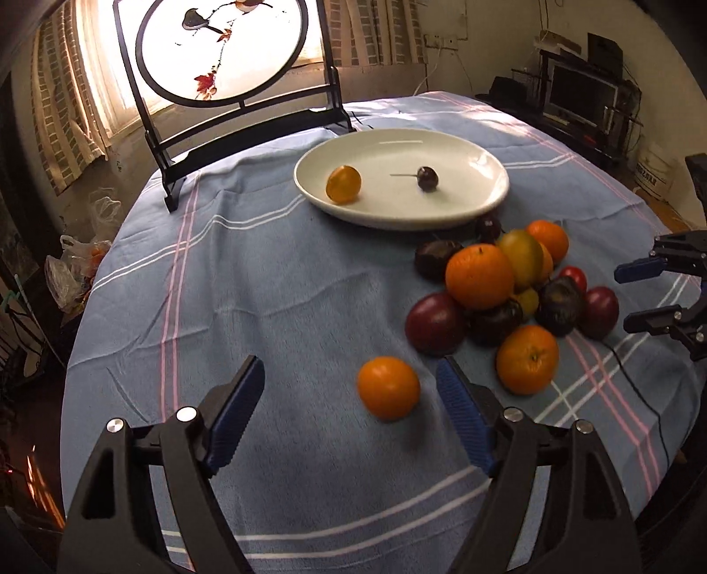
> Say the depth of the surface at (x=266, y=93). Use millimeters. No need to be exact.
Approximately 865 millimetres.
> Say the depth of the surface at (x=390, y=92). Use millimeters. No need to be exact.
Approximately 1002 millimetres.
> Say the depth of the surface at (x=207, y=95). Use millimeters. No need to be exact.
Approximately 320 millimetres.
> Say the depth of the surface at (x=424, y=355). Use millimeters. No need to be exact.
Approximately 166 millimetres.
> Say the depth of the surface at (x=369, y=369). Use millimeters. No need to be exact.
Approximately 143 millimetres.
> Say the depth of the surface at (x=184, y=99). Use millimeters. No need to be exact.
Approximately 300 millimetres.
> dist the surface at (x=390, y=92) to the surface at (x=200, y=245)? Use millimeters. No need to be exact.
approx 1181 millimetres
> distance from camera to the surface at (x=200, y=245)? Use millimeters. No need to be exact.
277 millimetres from the camera.
